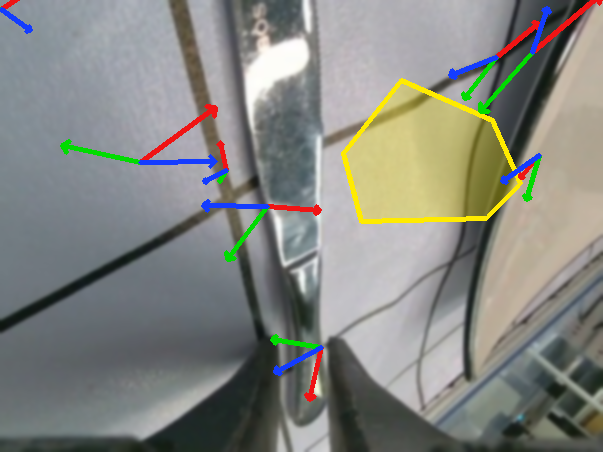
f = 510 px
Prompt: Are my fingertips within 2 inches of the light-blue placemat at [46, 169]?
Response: nope

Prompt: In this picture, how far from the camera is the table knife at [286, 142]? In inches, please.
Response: 3.7 inches

